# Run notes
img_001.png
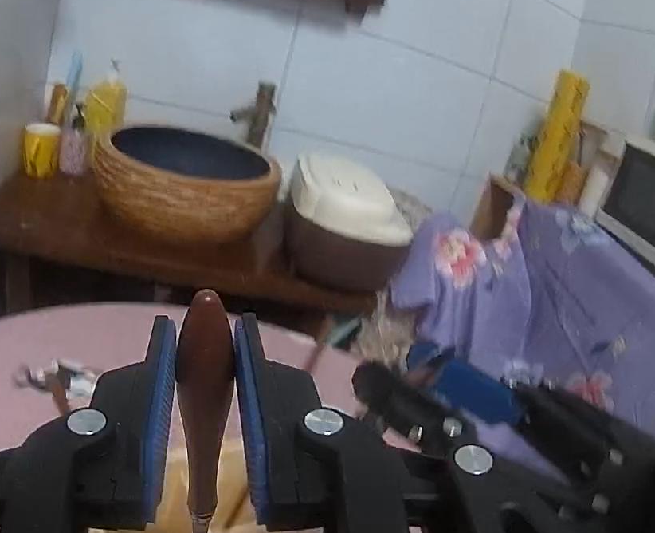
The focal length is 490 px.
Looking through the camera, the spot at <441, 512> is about 74 millimetres away.
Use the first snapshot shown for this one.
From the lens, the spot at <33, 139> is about 911 millimetres away.
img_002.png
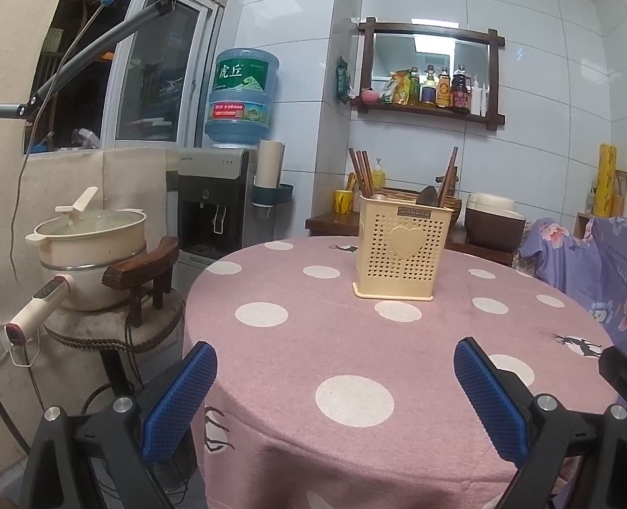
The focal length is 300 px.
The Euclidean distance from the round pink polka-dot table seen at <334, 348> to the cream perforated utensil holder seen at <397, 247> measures 194 millimetres.
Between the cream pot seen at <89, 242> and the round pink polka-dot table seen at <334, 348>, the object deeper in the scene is the cream pot.
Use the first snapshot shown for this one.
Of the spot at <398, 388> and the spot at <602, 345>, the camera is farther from the spot at <602, 345>.
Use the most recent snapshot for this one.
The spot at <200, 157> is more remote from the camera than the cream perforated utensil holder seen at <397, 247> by 562 millimetres.
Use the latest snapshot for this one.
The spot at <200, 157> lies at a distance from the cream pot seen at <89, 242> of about 652 millimetres.
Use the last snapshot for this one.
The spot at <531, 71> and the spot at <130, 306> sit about 1875 millimetres from each other.
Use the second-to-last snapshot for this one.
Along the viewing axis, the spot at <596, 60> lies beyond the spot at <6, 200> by 430 millimetres.
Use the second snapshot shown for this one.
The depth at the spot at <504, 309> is 436 millimetres.
